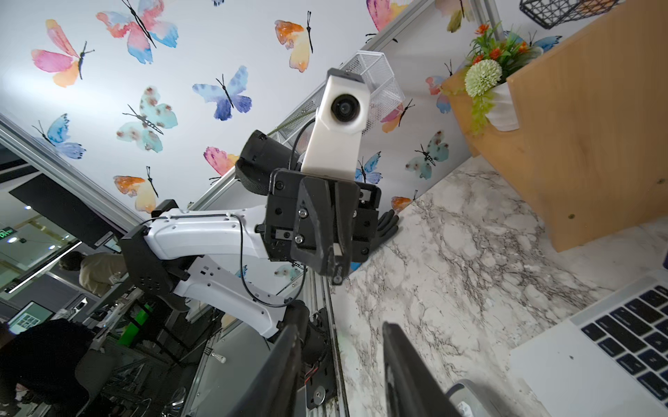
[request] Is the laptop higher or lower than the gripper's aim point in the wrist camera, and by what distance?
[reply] down: 8 in
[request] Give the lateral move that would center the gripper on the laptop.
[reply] right: 12 in
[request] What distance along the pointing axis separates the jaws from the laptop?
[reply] 4 in
